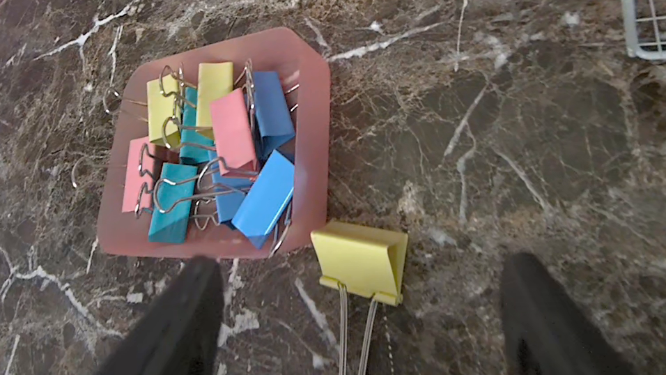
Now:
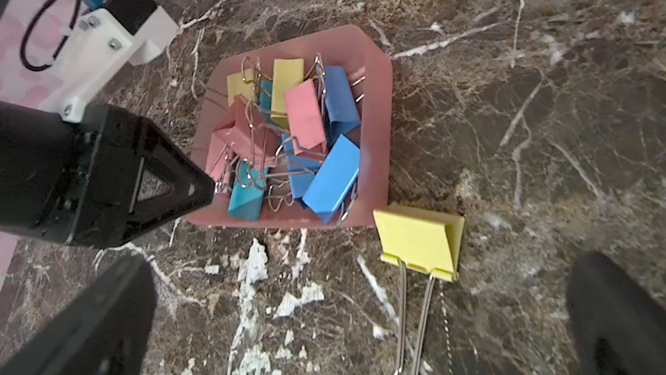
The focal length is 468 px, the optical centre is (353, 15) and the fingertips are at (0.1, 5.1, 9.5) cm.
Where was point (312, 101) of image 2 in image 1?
[240, 114]
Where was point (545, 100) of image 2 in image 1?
[489, 106]
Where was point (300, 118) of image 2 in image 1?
[227, 134]
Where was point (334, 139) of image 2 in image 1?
[266, 154]
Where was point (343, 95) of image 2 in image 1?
[275, 105]
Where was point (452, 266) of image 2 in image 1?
[395, 288]
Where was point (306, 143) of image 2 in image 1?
[234, 161]
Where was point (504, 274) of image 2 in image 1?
[449, 295]
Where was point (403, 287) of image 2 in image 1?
[344, 312]
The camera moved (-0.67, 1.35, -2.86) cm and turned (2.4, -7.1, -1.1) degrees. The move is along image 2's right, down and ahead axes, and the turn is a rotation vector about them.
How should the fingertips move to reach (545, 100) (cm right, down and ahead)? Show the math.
In image 1: (489, 106)
Lens distortion: small
Without the rotation = (489, 106) rotated by (-2.4, 7.1, 1.1) degrees = (554, 135)
Disparity in y = 135 - 100 = 35 px
Pixels from centre = 135 - 15 = 120 px
Depth = (focal length × move down - pixels from centre × move ahead) / disparity = (468 × 1.35 - 120 × (-2.86)) / 35 = (631.8 - (-343.2)) / 35 = 975 / 35 = 27.9 cm
Right of the camera ≈ 11.4 cm
Down from the camera ≈ 4.7 cm
Offset = (right, down, depth) - fingertips = (11.4, 4.7, 27.9) - (0.1, 5.1, 9.5) = (11.3, -0.4, 18.4) cm
Between the fingers? no
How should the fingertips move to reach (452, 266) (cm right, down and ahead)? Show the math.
In image 1: (395, 288)
Lens distortion: small
Without the rotation = (395, 288) rotated by (-2.4, 7.1, 1.1) degrees = (451, 322)
Disparity in y = 322 - 266 = 56 px
Pixels from centre = 322 - 15 = 307 px
Depth = (focal length × move down - pixels from centre × move ahead) / disparity = (468 × 1.35 - 307 × (-2.86)) / 56 = (631.8 - (-878.02)) / 56 = 1509.82 / 56 = 27.0 cm
Right of the camera ≈ 5.7 cm
Down from the camera ≈ 13.5 cm
Offset = (right, down, depth) - fingertips = (5.7, 13.5, 27.0) - (0.1, 5.1, 9.5) = (5.6, 8.4, 17.5) cm
Between the fingers? no
